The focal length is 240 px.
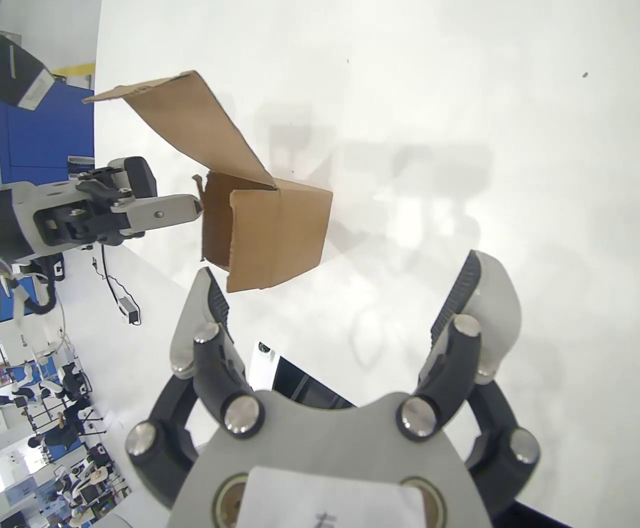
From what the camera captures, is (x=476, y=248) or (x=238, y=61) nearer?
(x=476, y=248)

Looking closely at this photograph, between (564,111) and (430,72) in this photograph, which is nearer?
(564,111)

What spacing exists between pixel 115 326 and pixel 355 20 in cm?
333.2

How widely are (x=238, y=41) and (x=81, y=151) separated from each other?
0.98m

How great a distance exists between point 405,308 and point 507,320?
15.3cm

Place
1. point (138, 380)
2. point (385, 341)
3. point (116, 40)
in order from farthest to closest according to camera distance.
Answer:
1. point (138, 380)
2. point (116, 40)
3. point (385, 341)

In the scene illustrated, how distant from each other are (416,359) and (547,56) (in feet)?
0.83

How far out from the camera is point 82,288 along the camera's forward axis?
265.9 centimetres

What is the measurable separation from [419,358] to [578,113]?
22.0 centimetres

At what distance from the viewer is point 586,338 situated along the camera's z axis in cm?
16.2

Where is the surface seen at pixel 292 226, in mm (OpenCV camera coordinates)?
(-29, -19, 196)

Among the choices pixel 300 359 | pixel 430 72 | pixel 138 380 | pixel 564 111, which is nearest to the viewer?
pixel 564 111

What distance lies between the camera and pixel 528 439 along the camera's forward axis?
61 mm

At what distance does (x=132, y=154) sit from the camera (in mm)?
402

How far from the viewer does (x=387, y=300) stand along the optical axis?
22.8 centimetres

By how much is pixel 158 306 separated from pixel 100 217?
86.95 inches

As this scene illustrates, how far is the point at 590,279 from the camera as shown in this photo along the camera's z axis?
0.16m

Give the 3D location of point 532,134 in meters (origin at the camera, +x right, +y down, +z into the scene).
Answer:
(0.139, -0.079, 0.160)

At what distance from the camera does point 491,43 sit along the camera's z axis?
16.2 centimetres

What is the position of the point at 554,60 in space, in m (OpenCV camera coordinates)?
(0.148, -0.125, 0.147)

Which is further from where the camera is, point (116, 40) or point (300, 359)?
point (116, 40)

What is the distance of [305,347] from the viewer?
11.29 inches

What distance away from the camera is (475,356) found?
0.07m
